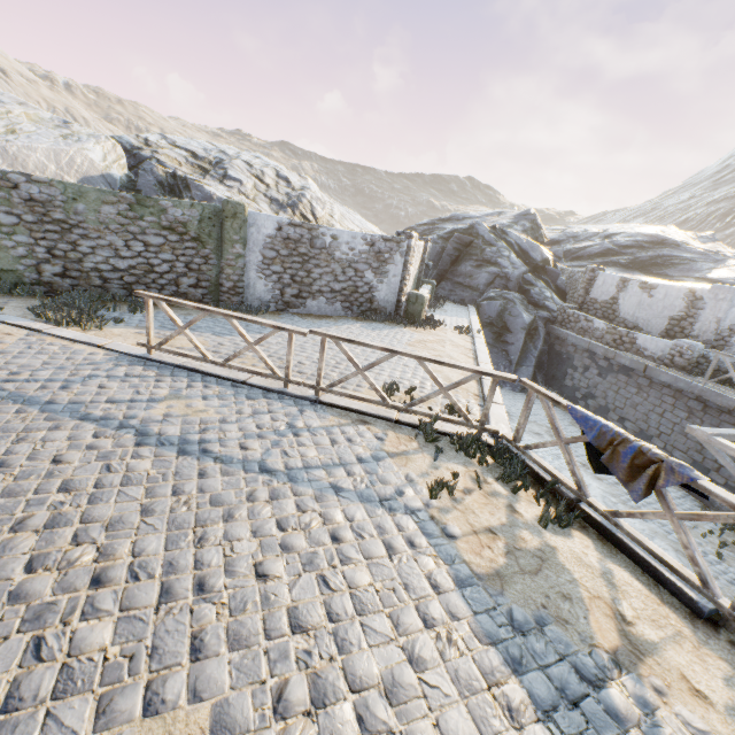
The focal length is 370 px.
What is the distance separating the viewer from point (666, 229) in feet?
94.5

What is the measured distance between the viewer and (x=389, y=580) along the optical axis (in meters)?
3.38

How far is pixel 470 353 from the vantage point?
448 inches

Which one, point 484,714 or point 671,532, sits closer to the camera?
point 484,714

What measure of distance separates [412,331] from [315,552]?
10.1 meters

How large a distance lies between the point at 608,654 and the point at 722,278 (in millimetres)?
29623

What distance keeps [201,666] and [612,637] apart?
3.35 m

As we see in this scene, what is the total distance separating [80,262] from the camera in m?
10.0

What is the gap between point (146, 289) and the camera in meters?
10.8

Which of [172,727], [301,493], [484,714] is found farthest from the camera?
[301,493]

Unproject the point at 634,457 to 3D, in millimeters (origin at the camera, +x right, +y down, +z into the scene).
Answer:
(3023, 1021, 4160)

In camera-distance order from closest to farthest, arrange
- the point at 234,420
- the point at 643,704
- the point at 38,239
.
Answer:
the point at 643,704 < the point at 234,420 < the point at 38,239

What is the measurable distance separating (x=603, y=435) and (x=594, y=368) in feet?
46.1

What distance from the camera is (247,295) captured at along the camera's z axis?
11930mm

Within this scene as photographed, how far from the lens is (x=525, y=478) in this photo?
4.96 m

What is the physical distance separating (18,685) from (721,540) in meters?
14.4

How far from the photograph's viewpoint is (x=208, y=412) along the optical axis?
563 cm

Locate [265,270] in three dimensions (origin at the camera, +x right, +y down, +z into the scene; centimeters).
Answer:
(-328, -313, 1186)

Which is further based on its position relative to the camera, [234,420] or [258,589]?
[234,420]

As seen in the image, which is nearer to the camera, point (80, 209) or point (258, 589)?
point (258, 589)

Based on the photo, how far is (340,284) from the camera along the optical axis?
12945 mm

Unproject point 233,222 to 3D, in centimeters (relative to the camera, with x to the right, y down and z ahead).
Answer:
(-396, -430, 1088)

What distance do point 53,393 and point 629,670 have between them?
7.50 metres
